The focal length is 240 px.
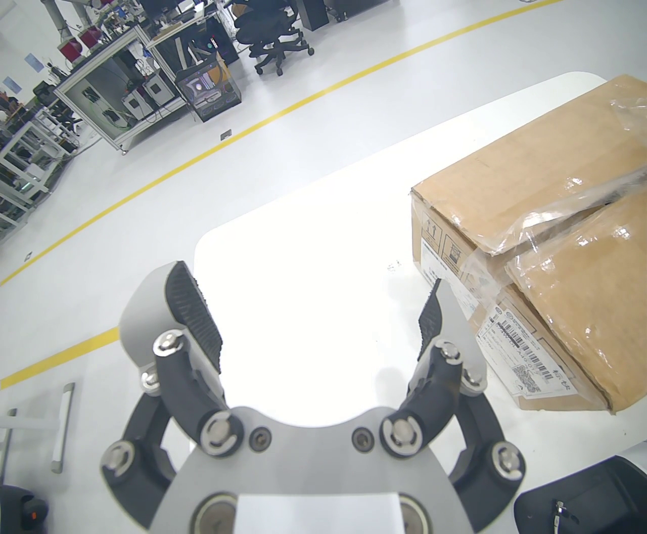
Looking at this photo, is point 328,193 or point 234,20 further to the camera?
point 234,20

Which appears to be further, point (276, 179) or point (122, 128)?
point (122, 128)

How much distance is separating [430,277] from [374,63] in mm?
2372

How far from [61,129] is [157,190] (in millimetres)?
3784

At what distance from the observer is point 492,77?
142.1 centimetres

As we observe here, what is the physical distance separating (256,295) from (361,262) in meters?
0.21

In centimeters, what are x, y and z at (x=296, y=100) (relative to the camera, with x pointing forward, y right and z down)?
(204.3, -15.6, -147.2)

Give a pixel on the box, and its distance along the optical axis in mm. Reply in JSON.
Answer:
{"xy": [530, 243], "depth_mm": 196}

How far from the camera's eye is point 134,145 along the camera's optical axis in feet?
9.48

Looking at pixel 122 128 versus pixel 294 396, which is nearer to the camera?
pixel 294 396

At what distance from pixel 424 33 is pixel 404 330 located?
9.123ft

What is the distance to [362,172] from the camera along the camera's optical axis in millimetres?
521

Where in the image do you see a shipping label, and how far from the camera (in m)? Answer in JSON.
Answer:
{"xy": [525, 354], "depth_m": 0.210}

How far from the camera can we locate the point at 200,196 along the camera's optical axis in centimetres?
182.2

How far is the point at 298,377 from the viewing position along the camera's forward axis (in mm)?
372

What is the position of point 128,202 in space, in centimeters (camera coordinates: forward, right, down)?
(219.6, -175.4, -63.8)

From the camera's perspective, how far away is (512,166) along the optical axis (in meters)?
0.23

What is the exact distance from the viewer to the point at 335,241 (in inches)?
18.25

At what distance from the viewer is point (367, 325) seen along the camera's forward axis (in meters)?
0.37
